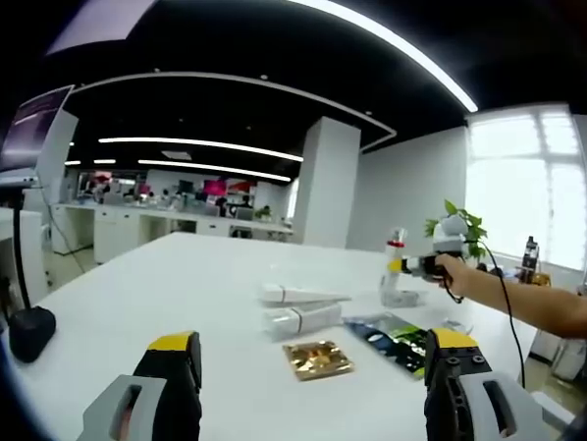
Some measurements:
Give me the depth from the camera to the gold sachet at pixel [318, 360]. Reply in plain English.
The gold sachet at pixel [318, 360] is at a depth of 18.0 centimetres.
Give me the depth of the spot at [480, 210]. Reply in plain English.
The spot at [480, 210] is at a depth of 160.3 centimetres.
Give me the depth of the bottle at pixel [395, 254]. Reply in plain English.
The bottle at pixel [395, 254] is at a depth of 43.4 centimetres.
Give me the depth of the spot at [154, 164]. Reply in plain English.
The spot at [154, 164] is at a depth of 440.0 centimetres.
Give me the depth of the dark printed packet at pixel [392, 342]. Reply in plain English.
The dark printed packet at pixel [392, 342] is at a depth of 21.3 centimetres.
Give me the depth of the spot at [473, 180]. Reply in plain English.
The spot at [473, 180] is at a depth of 170.0 centimetres.
